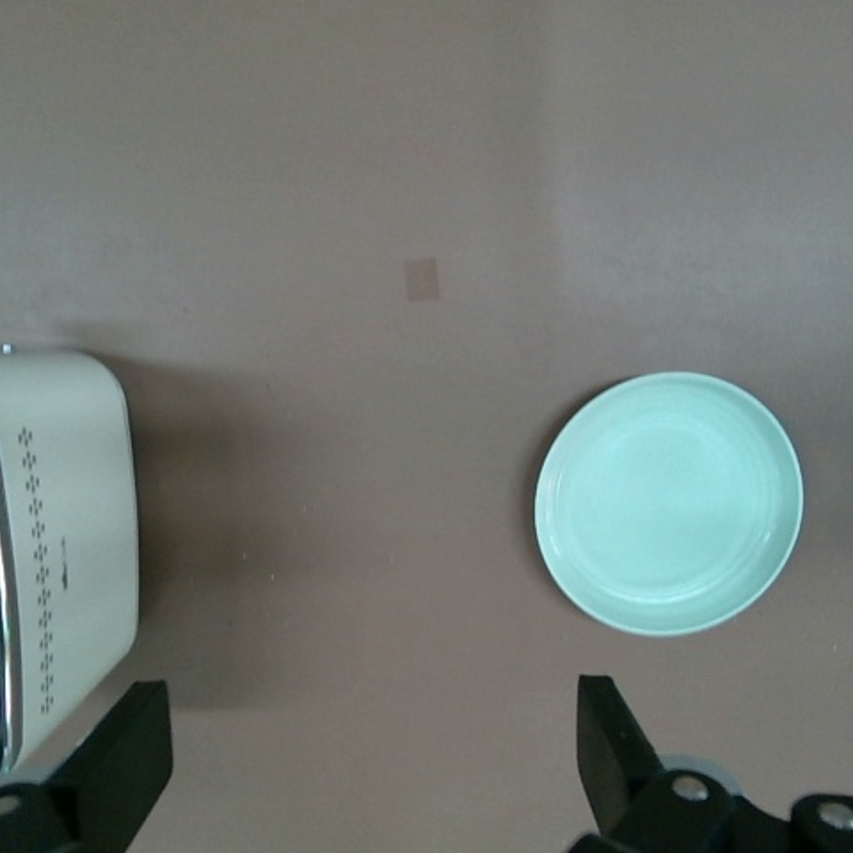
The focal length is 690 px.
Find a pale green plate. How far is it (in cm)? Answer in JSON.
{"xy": [670, 484], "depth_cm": 52.0}
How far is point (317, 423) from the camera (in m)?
0.521
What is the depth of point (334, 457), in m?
0.524
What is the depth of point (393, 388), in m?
0.517
